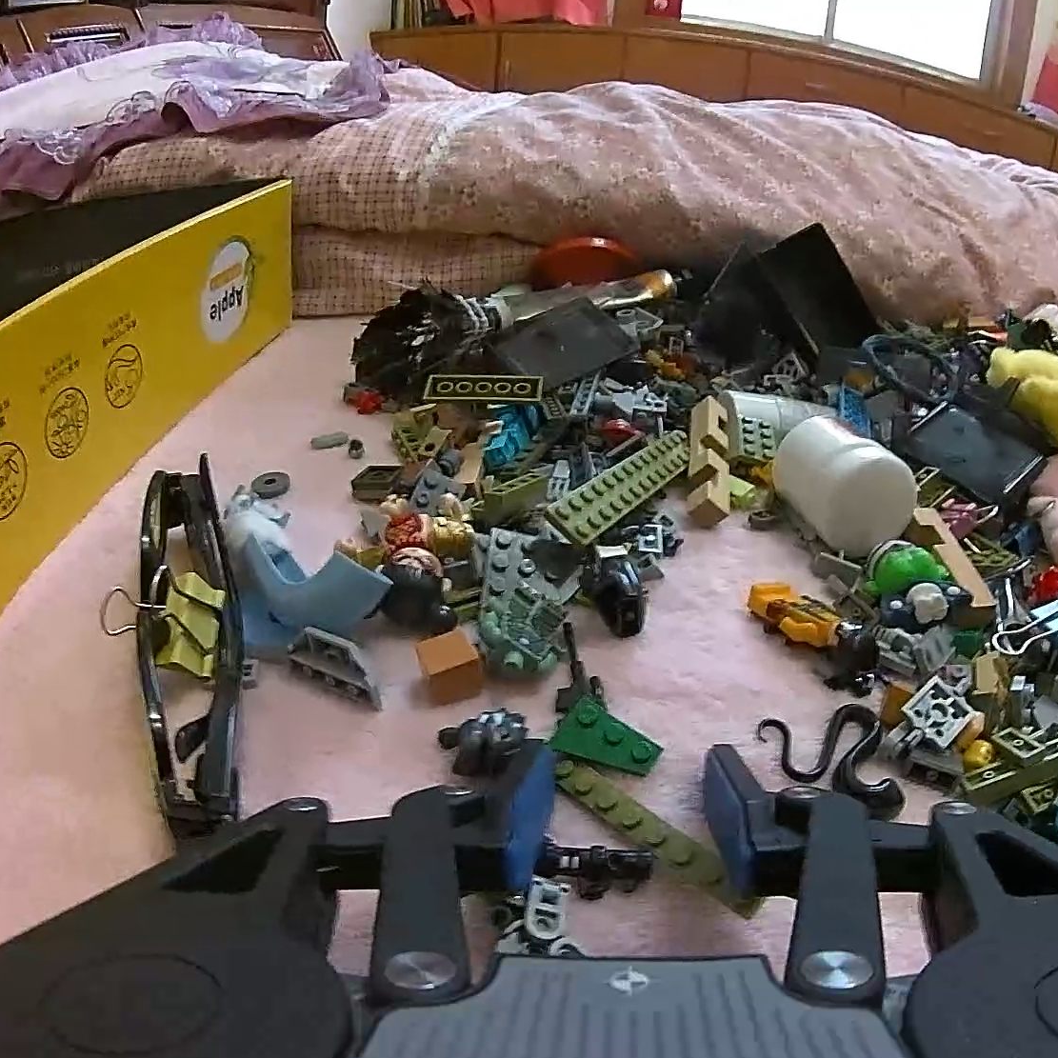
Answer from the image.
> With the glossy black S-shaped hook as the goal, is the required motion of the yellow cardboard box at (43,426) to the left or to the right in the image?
Right
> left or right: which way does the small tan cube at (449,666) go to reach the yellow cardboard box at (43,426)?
Left
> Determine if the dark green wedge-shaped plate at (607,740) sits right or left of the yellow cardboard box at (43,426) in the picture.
Right
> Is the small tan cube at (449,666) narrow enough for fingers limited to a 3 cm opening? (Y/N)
Y
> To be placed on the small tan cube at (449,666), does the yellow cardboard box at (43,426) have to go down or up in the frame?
Down
